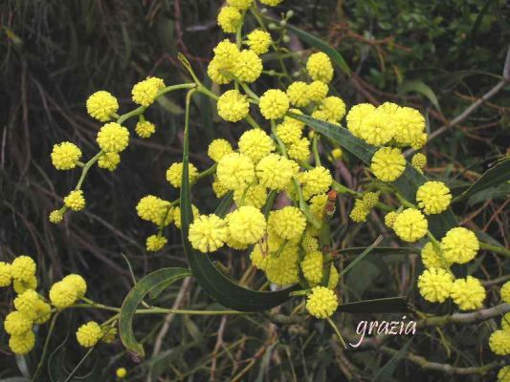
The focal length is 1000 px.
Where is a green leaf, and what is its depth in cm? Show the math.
Pixel: (366, 157)
Edge pixels: (290, 115), (454, 225)
Span in the image = √((454 − 290)² + (225 − 115)²) = 197 px
True span ≈ 6.3 cm
Distance from the camera = focal length × true span ÷ span in the image = 1000 × 6.3 ÷ 197 = 32.0 cm
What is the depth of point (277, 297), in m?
0.34
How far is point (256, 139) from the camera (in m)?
0.31
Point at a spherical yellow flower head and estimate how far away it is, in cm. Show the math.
Pixel: (408, 125)
Edge pixels: (408, 107), (408, 145)
Span in the image = 145 − 107 = 38 px
True span ≈ 1.2 cm
Distance from the camera = focal length × true span ÷ span in the image = 1000 × 1.2 ÷ 38 = 31.6 cm
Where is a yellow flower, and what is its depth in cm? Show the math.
Pixel: (208, 233)
Edge pixels: (191, 244), (224, 221)
Span in the image = √((224 − 191)² + (244 − 221)²) = 40 px
True span ≈ 1.2 cm
Distance from the camera = focal length × true span ÷ span in the image = 1000 × 1.2 ÷ 40 = 30.0 cm
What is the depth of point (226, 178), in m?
0.30
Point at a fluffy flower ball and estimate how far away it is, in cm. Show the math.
Pixel: (65, 156)
Edge pixels: (52, 162), (78, 149)
Span in the image = √((78 − 52)² + (162 − 149)²) = 29 px
True span ≈ 1.0 cm
Distance from the camera = focal length × true span ÷ span in the image = 1000 × 1.0 ÷ 29 = 34.5 cm
